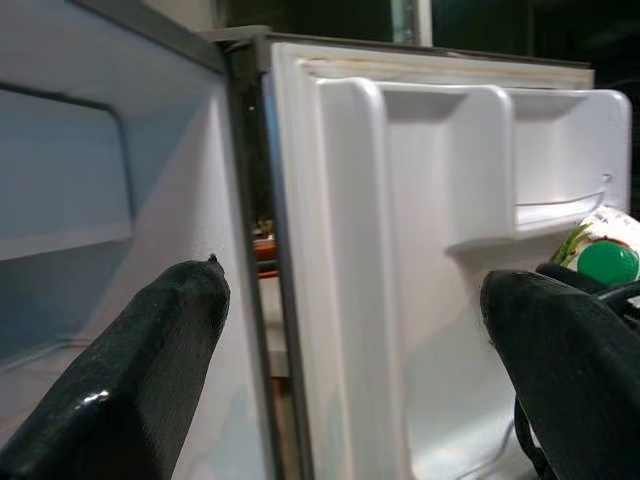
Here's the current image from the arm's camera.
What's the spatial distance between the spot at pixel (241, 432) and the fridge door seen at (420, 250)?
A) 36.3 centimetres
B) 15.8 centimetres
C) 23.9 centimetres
C
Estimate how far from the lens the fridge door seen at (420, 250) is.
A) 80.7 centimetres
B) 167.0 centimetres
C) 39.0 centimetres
C
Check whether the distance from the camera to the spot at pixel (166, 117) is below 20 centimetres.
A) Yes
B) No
B
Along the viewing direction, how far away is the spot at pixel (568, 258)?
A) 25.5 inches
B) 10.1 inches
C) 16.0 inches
B
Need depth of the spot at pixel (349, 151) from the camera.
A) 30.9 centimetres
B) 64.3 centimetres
A
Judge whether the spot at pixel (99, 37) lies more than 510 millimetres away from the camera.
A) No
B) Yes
A
